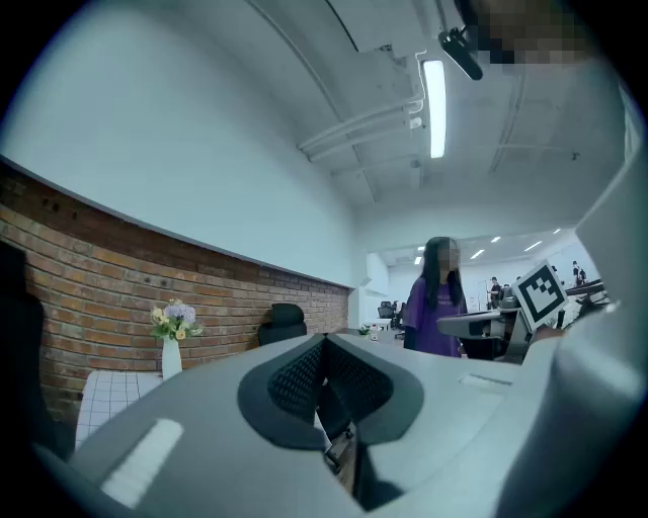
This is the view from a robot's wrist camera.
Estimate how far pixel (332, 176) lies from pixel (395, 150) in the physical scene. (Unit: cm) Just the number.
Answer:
100.8
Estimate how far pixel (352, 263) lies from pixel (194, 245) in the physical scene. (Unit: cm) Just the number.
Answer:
237.3
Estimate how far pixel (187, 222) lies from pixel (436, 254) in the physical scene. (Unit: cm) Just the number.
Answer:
133.9
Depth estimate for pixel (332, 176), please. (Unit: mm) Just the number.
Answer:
2236
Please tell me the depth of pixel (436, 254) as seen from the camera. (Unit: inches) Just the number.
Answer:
31.5
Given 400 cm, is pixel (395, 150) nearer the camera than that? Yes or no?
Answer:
Yes
